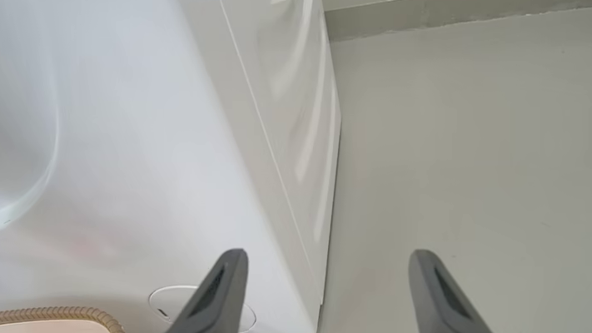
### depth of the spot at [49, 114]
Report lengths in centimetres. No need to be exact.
26 cm.

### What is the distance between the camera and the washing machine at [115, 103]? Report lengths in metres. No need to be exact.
0.24 m.

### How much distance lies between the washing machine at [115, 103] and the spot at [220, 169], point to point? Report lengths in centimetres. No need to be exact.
7 cm.

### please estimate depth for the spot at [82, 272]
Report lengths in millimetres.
374 mm.

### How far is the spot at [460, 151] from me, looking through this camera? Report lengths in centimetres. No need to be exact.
60 cm.

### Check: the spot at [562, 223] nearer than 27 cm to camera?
Nope.

